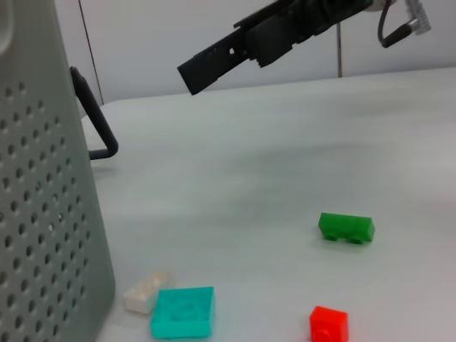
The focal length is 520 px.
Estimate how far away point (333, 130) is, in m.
0.54
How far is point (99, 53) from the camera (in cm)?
86.3
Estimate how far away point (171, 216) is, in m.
0.42
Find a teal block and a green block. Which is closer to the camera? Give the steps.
Teal block: pixel (184, 312), depth ≈ 27.9 cm
Green block: pixel (347, 226), depth ≈ 33.1 cm
Depths: 27.9 < 33.1
Answer: teal block
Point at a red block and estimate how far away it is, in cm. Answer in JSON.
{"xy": [328, 327], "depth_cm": 24.8}
